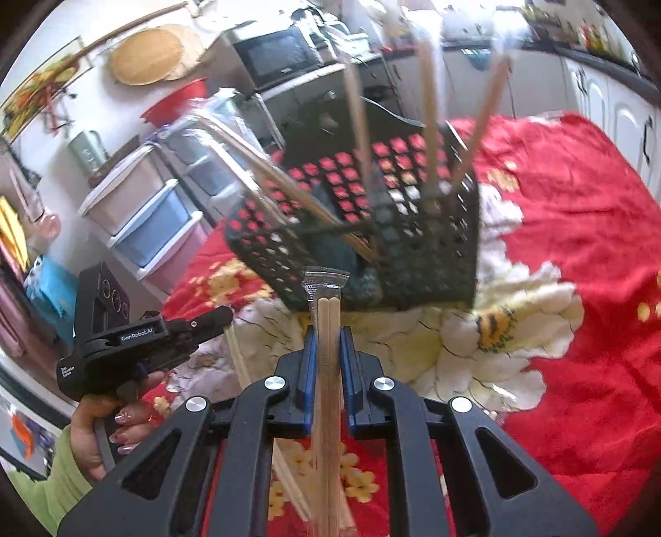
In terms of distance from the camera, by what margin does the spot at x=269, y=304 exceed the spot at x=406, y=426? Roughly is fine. About 8 inches.
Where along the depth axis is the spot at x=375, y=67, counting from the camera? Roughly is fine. About 54 inches.
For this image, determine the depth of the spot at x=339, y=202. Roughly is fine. About 9 inches.
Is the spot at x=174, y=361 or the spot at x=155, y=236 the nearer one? The spot at x=174, y=361.
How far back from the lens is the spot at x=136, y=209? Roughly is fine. About 26 inches.
